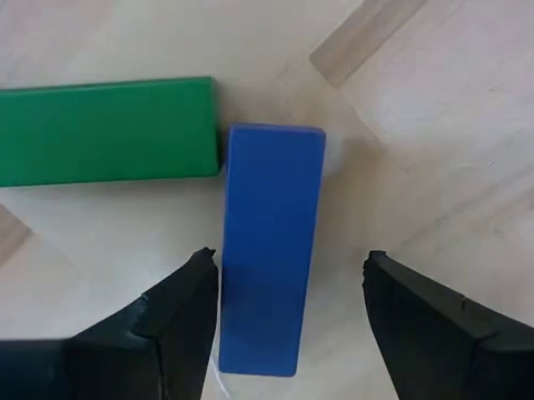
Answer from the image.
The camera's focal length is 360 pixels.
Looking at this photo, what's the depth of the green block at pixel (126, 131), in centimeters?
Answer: 8.8 centimeters from the camera.
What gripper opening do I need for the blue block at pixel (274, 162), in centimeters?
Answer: My estimate is 2.3 centimeters.
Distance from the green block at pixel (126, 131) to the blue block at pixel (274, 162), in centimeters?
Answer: Looks like 3.7 centimeters.
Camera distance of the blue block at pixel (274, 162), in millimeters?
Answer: About 89 millimeters.
